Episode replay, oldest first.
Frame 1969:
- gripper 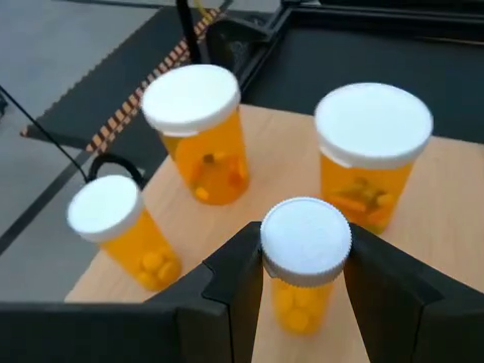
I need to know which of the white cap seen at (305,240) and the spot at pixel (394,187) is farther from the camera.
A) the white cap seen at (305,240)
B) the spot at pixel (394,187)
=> B) the spot at pixel (394,187)
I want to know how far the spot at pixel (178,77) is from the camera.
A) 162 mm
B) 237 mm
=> A) 162 mm
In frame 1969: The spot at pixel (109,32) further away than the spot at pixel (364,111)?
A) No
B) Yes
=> B) Yes
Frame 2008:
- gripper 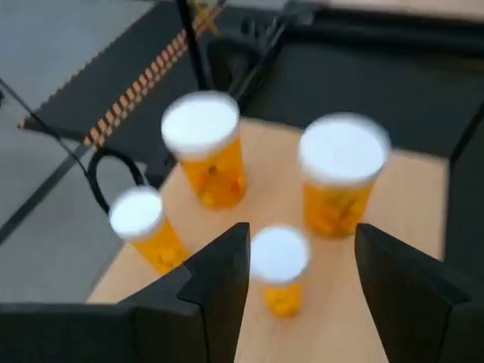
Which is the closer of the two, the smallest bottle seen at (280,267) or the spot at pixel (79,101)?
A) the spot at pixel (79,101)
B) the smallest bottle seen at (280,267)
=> B) the smallest bottle seen at (280,267)
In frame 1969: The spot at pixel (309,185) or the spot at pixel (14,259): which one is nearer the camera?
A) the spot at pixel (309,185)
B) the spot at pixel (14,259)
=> A) the spot at pixel (309,185)
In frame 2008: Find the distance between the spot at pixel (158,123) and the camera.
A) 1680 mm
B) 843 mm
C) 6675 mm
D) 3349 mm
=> A) 1680 mm
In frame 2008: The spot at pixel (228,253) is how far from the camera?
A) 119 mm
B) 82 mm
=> B) 82 mm
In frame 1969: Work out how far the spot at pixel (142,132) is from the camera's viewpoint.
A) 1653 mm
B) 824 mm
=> A) 1653 mm
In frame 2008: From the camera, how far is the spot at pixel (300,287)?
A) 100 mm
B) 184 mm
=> B) 184 mm
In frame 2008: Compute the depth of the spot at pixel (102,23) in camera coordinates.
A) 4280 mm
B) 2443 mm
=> B) 2443 mm
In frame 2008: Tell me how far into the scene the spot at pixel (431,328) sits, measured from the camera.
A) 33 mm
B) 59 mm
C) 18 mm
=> B) 59 mm
